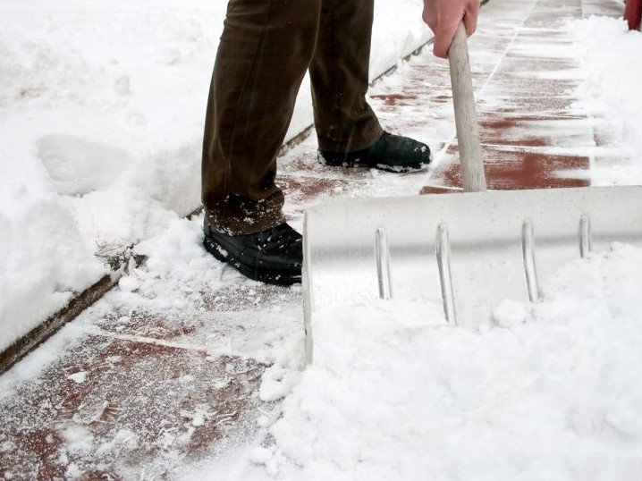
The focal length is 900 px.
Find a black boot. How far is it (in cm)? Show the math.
Pixel: (384, 155)
Edges: (321, 157), (430, 153)
Apparent size = √((430 - 321)² + (157 - 153)²) = 109 px
Real size ≈ 24.5 cm
Depth = focal length × real size / apparent size = 900 × 24.5 / 109 = 202.3 cm
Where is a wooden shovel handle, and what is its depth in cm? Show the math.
Pixel: (466, 113)
Edges: (460, 22), (475, 190)
Apparent size = √((475 - 460)² + (190 - 22)²) = 169 px
Real size ≈ 27.3 cm
Depth = focal length × real size / apparent size = 900 × 27.3 / 169 = 145.4 cm
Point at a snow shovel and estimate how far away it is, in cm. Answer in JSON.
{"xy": [467, 236], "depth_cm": 135.5}
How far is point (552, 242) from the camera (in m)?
1.369
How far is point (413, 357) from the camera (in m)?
1.232
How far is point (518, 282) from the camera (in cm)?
133.7
